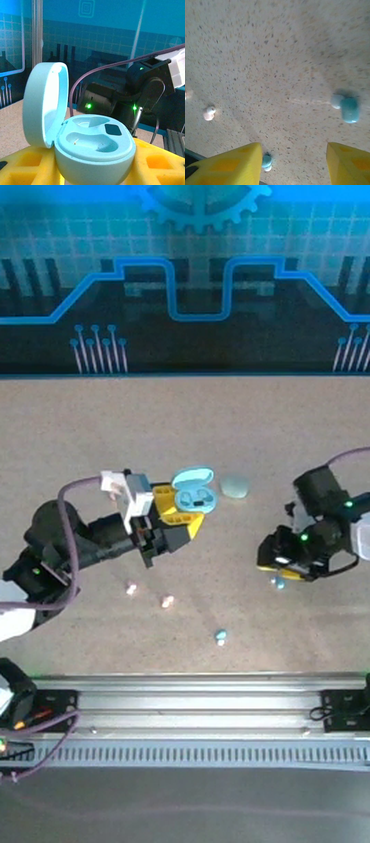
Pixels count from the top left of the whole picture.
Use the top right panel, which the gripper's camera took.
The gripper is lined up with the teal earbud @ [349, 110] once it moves 44 mm right and 7 mm up.
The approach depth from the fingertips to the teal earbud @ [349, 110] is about 35 mm.
